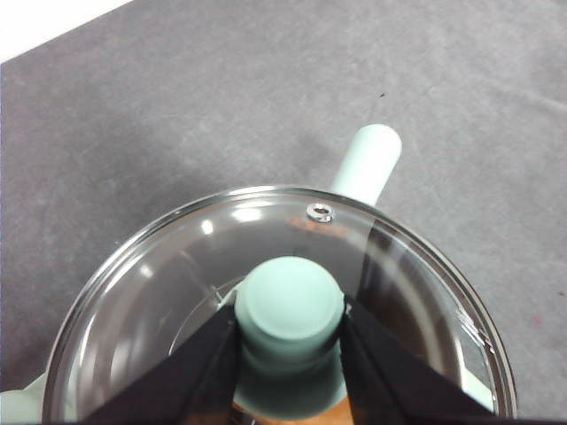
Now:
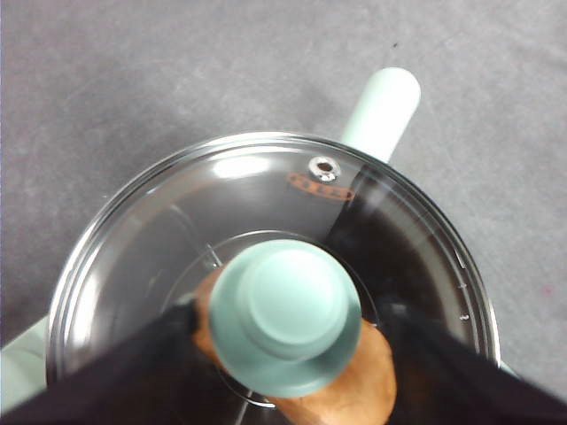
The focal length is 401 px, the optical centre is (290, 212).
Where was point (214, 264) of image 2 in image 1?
[219, 304]
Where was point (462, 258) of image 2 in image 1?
moved
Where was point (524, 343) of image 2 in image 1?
[516, 373]
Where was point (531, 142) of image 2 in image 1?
[513, 180]
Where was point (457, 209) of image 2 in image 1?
[446, 245]
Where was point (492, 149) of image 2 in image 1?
[476, 187]
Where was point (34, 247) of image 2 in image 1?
[51, 292]
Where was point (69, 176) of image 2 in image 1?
[84, 224]
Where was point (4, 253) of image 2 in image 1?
[23, 298]
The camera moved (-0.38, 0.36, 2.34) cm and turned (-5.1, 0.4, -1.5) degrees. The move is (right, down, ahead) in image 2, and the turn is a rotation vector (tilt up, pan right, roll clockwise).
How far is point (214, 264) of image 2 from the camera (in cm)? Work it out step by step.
Match in image 1: (219, 304)
Lens distortion: small
Without the rotation = (219, 304) rotated by (5.1, -0.4, 1.5) degrees = (215, 265)
Disparity in x = 215 - 214 = 1 px, too small to triangulate
Depth ≈ 17.5 cm
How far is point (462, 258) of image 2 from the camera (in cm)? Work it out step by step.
Match in image 1: it moved, so can't triangulate
Depth ≈ 16.5 cm
